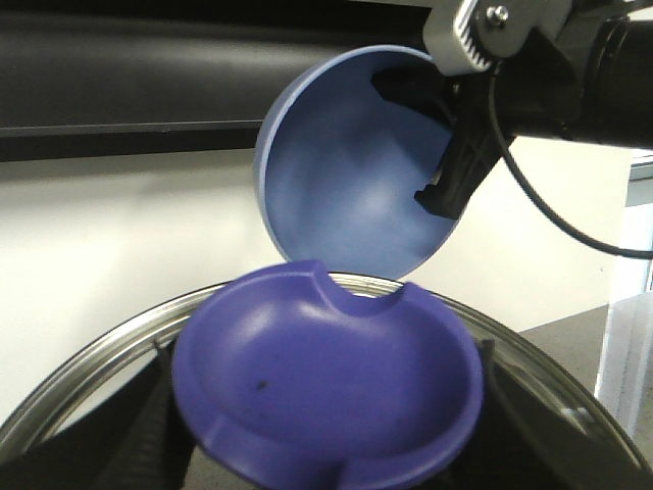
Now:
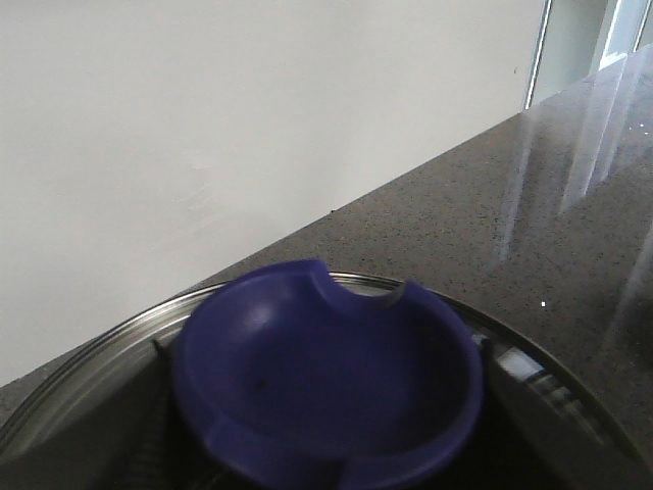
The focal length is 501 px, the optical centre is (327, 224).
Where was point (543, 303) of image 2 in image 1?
hidden
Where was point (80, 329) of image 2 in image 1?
hidden
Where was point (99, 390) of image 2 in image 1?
on the gripper
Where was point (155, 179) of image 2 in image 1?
hidden
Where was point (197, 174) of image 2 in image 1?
hidden
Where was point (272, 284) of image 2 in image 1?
moved
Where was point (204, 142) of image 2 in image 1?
hidden
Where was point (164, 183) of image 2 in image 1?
hidden
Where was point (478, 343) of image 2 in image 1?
on the gripper
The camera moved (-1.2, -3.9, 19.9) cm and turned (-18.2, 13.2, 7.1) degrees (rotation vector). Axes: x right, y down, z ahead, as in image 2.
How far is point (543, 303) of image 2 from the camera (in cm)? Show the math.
Same point in image 1: hidden, so can't triangulate
Estimated depth ≈ 39.9 cm
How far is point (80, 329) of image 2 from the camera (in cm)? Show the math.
Same point in image 1: hidden, so can't triangulate
Estimated depth ≈ 36.9 cm
